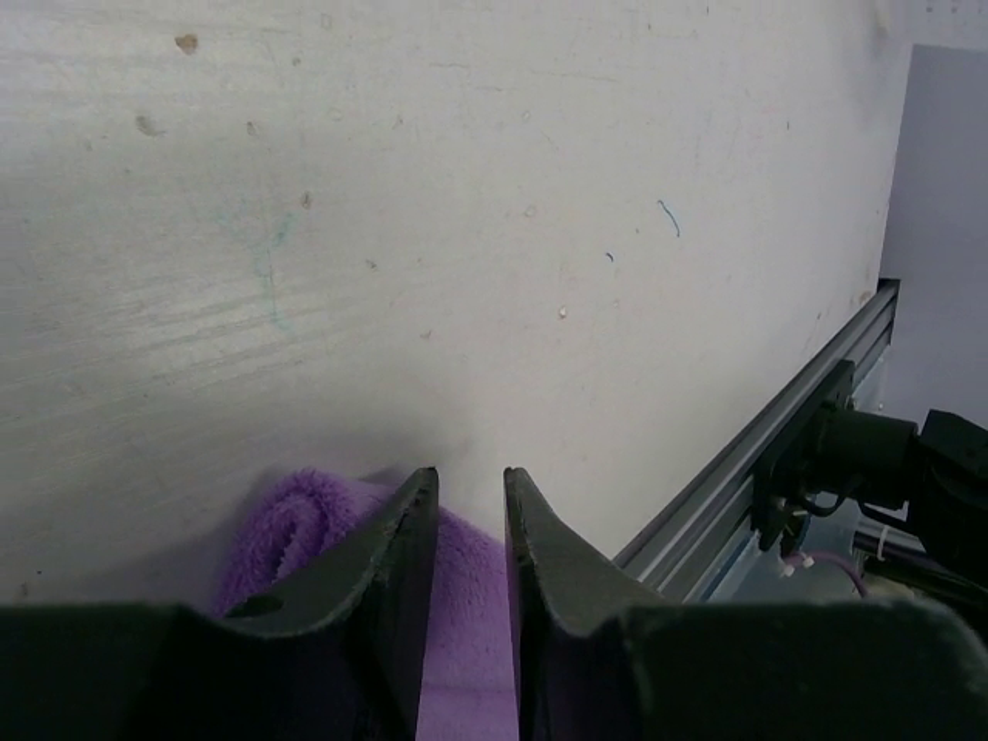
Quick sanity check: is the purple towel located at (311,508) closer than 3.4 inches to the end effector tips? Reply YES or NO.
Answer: YES
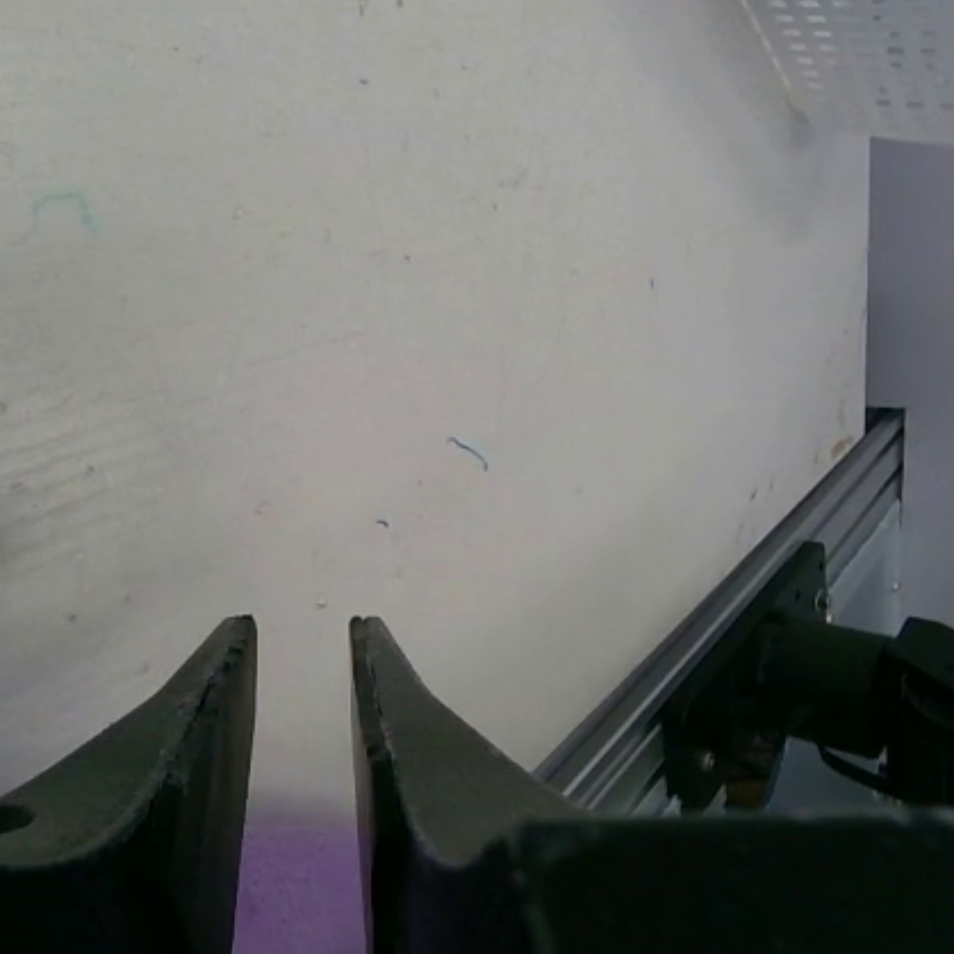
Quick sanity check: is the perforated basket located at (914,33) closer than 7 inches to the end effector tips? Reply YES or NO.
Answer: NO
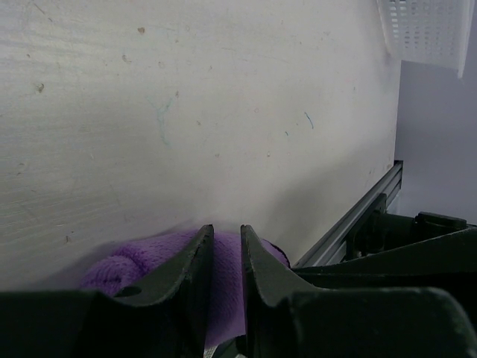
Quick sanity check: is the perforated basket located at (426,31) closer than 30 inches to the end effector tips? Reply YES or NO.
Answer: YES
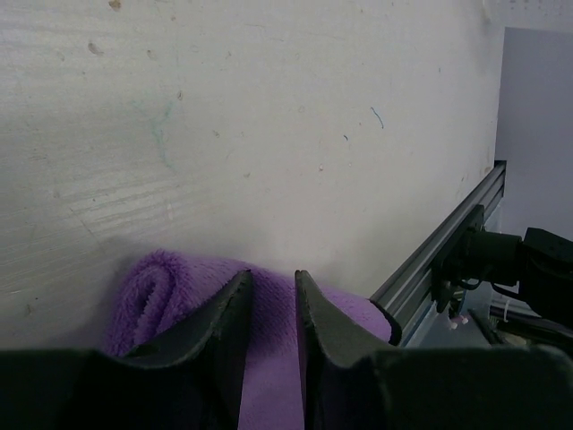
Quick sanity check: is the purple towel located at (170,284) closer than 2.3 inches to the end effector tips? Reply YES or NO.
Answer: YES
